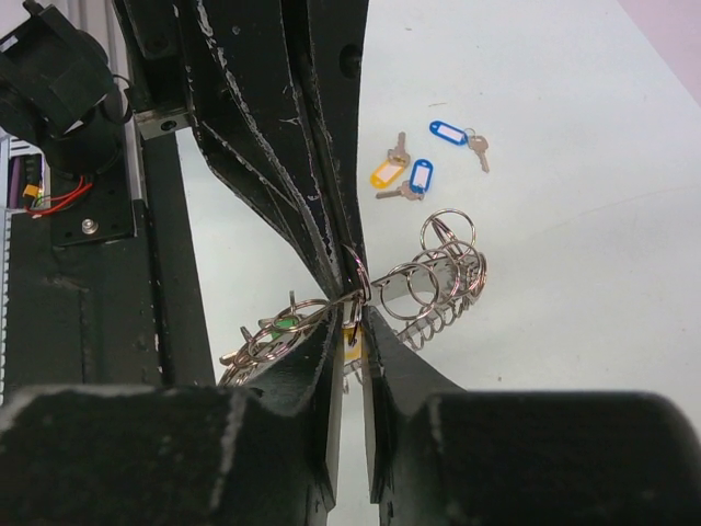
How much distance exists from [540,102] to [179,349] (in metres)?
0.528

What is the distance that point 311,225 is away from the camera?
0.140 meters

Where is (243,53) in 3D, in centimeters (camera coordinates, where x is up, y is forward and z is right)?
(5.4, 10.8, -2.9)

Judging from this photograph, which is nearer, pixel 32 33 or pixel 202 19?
pixel 202 19

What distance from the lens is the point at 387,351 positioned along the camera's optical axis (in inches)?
3.95

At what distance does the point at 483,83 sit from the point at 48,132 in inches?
19.32

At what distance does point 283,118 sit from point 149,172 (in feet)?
1.283

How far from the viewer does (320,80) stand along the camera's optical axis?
0.121 m

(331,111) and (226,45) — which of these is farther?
(331,111)

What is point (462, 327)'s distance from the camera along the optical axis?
415 mm

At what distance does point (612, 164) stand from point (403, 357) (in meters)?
0.552

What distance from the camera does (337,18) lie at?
11.5cm

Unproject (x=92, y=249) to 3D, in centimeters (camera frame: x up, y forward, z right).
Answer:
(1.6, 40.2, -24.9)

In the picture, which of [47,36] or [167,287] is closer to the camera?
[47,36]

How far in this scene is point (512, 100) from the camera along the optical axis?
0.556 m

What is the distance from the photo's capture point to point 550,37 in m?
0.622

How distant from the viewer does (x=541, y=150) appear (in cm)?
52.5

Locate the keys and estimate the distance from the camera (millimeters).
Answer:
(412,176), 480 millimeters
